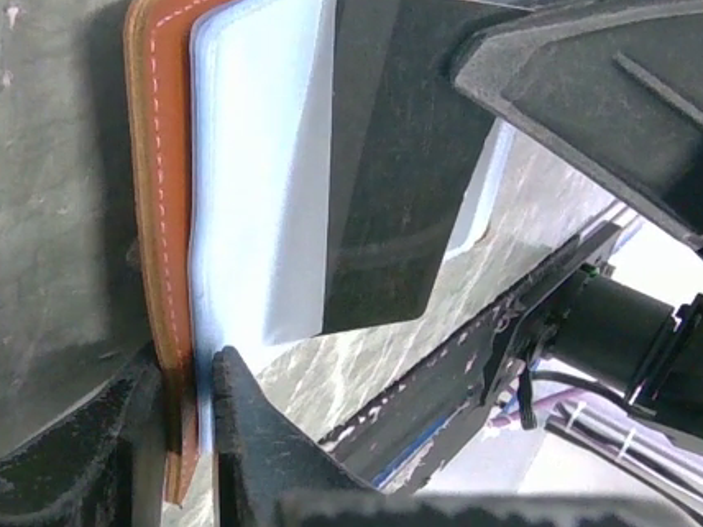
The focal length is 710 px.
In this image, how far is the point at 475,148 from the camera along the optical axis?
0.615ft

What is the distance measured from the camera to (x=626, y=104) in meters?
0.176

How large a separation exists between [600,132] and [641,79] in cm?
1.4

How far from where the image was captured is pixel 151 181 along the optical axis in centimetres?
11.6

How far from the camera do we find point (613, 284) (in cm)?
48.5

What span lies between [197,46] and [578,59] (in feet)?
0.306

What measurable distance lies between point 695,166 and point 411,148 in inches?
2.66

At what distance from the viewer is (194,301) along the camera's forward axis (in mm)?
136

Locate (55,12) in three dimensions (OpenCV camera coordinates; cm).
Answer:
(-4.3, -3.7, 9.7)

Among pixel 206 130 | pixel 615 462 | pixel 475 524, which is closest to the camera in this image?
pixel 475 524

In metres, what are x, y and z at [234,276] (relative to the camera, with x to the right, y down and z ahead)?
(-0.026, 0.003, 0.152)

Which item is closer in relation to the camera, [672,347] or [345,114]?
[345,114]

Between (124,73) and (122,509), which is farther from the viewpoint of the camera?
(124,73)

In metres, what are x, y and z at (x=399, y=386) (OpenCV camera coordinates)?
(0.020, 0.054, 0.319)

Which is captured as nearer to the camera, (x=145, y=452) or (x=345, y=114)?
(x=145, y=452)

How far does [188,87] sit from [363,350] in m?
0.162

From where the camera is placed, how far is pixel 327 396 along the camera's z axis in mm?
252

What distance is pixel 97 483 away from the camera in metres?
0.073

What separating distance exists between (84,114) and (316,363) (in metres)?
0.139

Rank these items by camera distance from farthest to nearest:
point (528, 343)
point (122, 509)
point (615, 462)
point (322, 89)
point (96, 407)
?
point (615, 462)
point (528, 343)
point (322, 89)
point (96, 407)
point (122, 509)

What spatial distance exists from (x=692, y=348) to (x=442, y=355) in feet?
0.595

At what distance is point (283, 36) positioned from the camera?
0.458 ft

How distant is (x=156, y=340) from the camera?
5.21 inches
